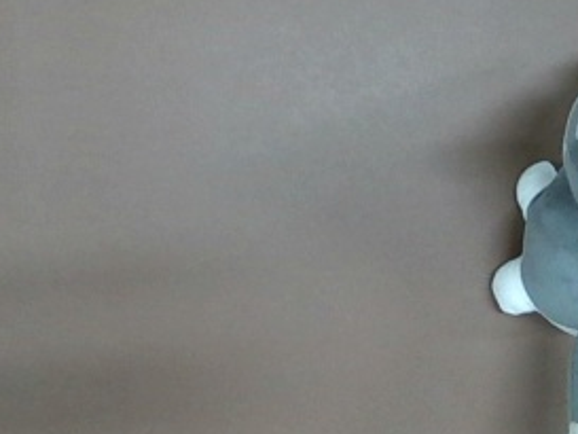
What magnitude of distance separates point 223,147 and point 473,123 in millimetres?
181

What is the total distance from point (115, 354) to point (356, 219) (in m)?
0.20

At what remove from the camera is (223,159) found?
58.8 centimetres

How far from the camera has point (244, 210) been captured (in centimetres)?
59.2

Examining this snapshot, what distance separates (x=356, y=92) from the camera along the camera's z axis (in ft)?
1.94

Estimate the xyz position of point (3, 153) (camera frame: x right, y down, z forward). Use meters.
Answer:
(-0.204, -0.045, 0.574)

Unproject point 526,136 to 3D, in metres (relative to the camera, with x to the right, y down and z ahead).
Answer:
(0.171, -0.058, 0.604)

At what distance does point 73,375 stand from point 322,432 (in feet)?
0.62

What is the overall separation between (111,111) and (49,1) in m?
0.09

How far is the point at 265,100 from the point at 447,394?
0.838 ft

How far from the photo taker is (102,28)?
573 millimetres

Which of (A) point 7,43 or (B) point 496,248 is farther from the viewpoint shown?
(B) point 496,248

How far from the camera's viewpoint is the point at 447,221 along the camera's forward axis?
60.5cm

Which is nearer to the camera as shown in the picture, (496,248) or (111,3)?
(111,3)

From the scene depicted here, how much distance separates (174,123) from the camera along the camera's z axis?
58.3cm

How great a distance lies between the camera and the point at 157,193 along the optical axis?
0.59 metres

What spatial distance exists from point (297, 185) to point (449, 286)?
135mm

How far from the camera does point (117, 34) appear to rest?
1.886 feet

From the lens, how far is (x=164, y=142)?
58.3 cm

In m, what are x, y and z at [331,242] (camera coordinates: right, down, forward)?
(0.030, 0.018, 0.599)
